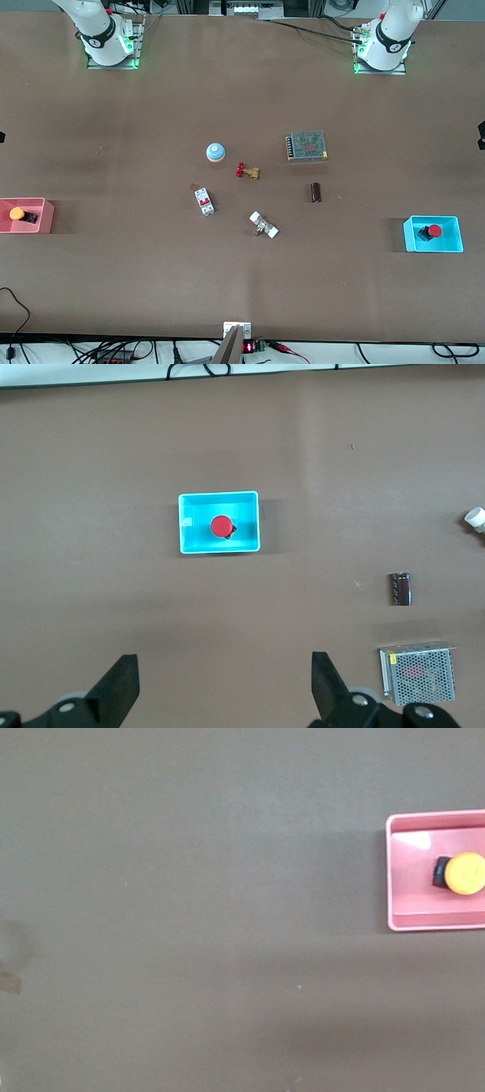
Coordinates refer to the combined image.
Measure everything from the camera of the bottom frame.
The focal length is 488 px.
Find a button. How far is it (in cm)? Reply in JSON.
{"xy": [468, 874], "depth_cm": 44.7}
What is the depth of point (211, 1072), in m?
0.593
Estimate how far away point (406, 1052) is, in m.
0.570
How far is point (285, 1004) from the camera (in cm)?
56.9
